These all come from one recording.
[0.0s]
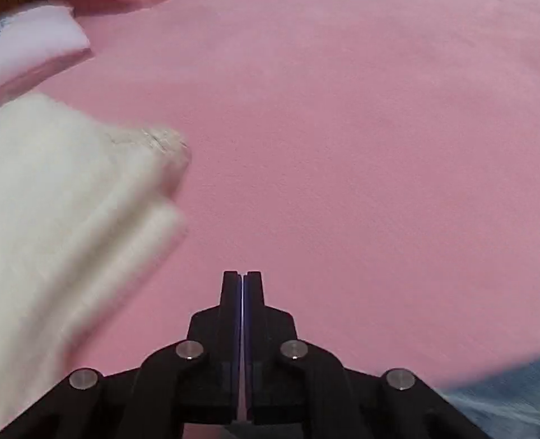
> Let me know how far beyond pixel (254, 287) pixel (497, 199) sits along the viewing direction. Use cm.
6.7 centimetres farther.
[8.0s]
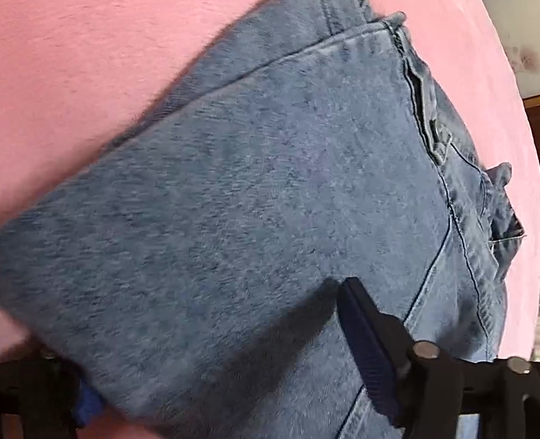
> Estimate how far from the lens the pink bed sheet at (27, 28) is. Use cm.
The camera is 6.4 centimetres from the pink bed sheet at (27, 28).
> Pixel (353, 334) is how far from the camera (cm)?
10.4 centimetres or so.
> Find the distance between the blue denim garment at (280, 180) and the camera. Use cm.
It's 11.0 centimetres away.
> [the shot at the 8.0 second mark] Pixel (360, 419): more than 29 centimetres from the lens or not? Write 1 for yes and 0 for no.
0
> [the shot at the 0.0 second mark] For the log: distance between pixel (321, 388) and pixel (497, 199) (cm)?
~17.0 centimetres
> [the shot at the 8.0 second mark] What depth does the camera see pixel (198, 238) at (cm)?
It's 9.1 centimetres away.
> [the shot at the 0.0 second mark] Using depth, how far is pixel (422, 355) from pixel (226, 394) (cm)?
Close to 10.6 centimetres.
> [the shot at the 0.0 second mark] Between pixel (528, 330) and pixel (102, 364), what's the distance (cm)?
Straight line: 21.9 centimetres.
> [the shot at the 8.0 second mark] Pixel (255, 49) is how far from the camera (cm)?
Approximately 11.0 centimetres.
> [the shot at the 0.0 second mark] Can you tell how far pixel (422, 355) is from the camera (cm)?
Maybe 13.5 centimetres.
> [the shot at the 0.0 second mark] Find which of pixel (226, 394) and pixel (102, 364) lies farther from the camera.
It's pixel (102, 364).
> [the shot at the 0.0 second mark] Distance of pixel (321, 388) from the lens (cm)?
Roughly 6.6 centimetres.
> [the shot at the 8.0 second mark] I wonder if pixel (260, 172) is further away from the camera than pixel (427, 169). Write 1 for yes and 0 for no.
0
